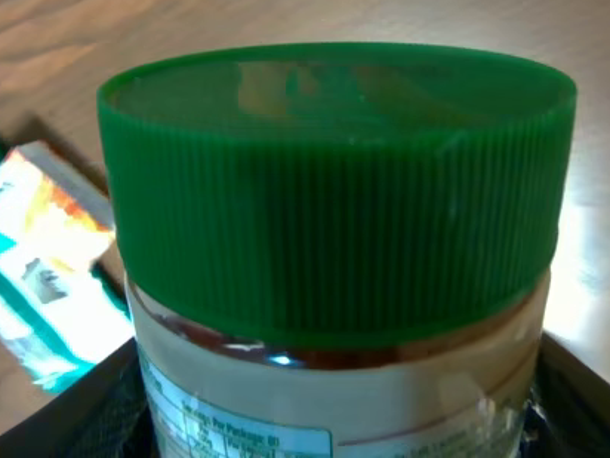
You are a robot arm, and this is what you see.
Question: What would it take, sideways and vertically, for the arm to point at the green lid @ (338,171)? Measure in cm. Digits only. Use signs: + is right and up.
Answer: [0.1, 5.2]

